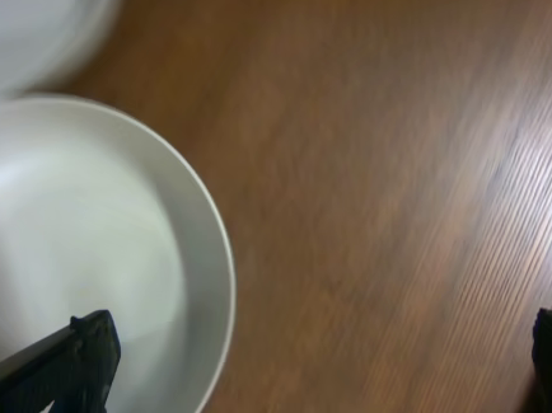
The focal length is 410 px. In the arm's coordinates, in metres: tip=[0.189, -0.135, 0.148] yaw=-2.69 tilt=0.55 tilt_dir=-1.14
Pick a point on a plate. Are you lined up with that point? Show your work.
Plate: at (69, 226)
Going straight down, the gripper lands at: (313, 270)
Gap right in the picture ≈ -0.150 m
Gap up in the picture ≈ 0.026 m
Picture right, in the arm's axes = (cos(yaw), sin(yaw)) = (cos(-2.69), sin(-2.69)) = (-0.900, -0.436)
Picture up, in the arm's axes = (-sin(yaw), cos(yaw)) = (0.436, -0.900)
Move = gap right × picture right + gap up × picture up = -0.150 × (-0.900, -0.436) + 0.026 × (0.436, -0.900) = (0.146, 0.042) m
Goal = tip + move = (0.189, -0.135) + (0.146, 0.042) = (0.335, -0.093) m
Distance to move = √(0.146² + 0.042²) = 0.152 m
Lined up (within 0.02 m)? 0.152 ≥ 0.02, so no
